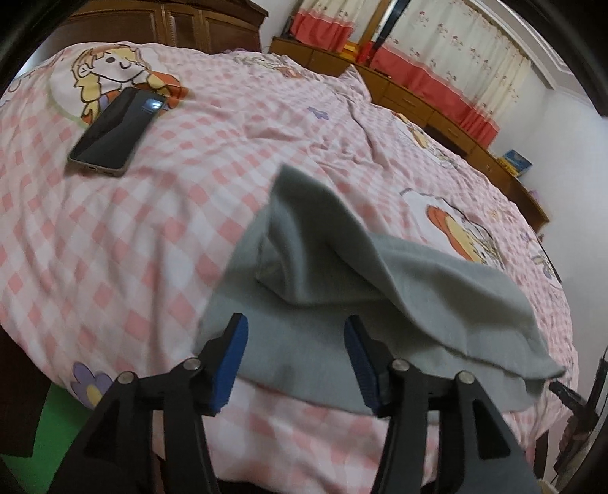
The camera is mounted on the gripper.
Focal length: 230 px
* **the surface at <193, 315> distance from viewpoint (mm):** 130
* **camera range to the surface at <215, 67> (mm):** 394
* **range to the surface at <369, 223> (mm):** 236
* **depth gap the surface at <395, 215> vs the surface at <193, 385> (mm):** 230
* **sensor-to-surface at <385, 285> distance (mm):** 138
